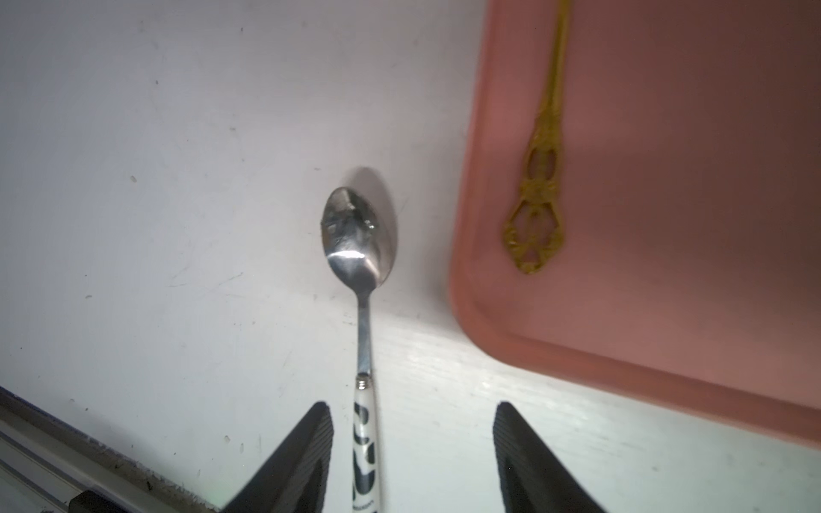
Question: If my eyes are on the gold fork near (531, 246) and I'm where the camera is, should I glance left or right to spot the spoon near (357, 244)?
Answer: left

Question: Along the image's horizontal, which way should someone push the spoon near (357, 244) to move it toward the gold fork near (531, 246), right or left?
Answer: right

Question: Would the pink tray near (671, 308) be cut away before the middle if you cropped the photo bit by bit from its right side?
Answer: yes

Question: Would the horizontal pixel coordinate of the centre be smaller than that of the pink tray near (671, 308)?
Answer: yes

